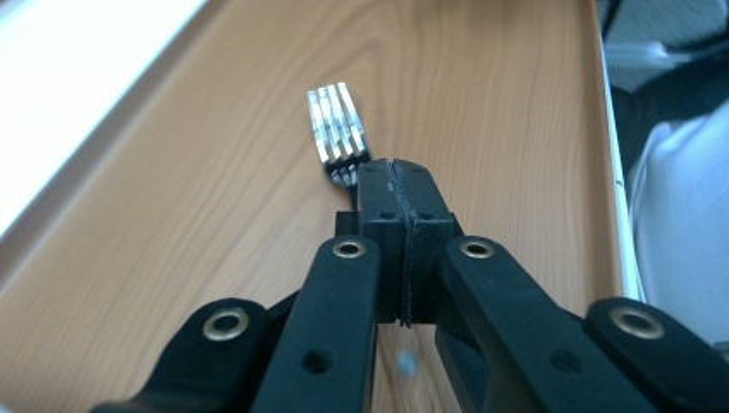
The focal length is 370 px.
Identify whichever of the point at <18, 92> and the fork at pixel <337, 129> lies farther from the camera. The point at <18, 92>
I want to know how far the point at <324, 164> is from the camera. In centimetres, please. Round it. About 18 centimetres
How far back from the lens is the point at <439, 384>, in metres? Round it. About 0.13 metres
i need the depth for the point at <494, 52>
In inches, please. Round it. About 8 inches
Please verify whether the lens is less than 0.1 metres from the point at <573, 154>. No
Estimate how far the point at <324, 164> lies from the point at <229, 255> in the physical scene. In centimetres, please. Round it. About 6 centimetres
